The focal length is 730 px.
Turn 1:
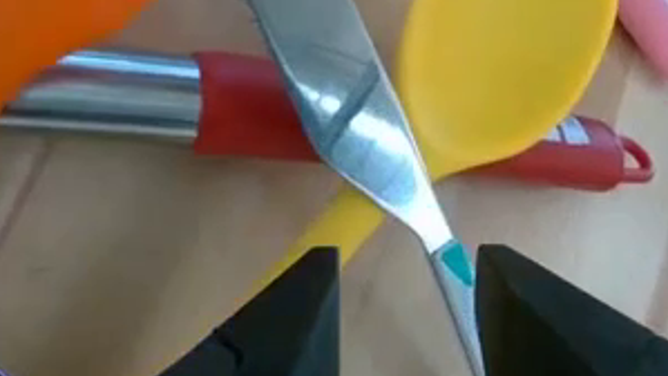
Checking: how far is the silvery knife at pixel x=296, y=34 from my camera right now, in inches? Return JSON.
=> {"result_in": 4.6}
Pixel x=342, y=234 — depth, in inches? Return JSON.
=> {"result_in": 5.3}
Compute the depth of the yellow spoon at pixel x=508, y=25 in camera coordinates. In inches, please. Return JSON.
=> {"result_in": 5.7}
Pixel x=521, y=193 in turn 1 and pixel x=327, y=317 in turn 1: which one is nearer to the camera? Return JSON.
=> {"result": "pixel x=327, y=317 in turn 1"}
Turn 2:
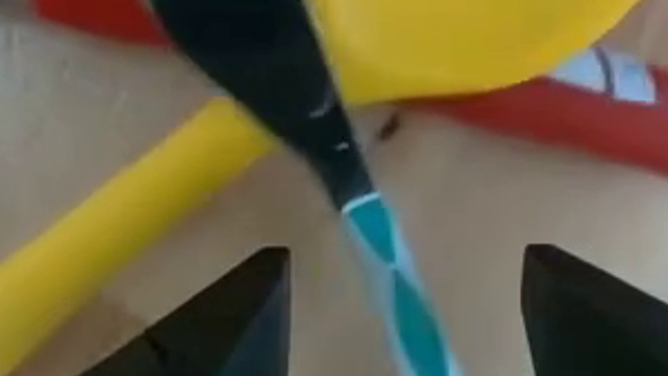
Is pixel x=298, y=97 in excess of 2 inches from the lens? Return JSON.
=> {"result": true}
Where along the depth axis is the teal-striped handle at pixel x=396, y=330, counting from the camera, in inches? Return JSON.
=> {"result_in": 4.2}
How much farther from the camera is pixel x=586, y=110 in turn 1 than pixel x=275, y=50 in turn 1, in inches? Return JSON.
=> {"result_in": 3.2}
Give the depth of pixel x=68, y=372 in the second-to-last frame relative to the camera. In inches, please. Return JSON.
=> {"result_in": 5.3}
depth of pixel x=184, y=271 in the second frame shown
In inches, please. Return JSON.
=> {"result_in": 4.8}
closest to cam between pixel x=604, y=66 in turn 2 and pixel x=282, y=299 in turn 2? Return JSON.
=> {"result": "pixel x=282, y=299 in turn 2"}
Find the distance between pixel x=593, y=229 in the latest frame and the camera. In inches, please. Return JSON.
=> {"result_in": 5.5}
